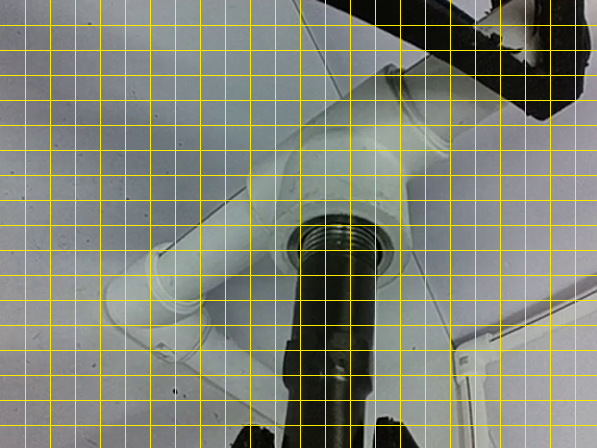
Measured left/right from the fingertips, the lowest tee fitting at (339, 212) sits 0.2 cm to the right.
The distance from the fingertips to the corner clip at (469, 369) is 42.7 cm.
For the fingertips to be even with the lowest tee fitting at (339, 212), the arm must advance 4.3 cm.
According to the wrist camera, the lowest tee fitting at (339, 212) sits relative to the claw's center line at 3.4 cm up.
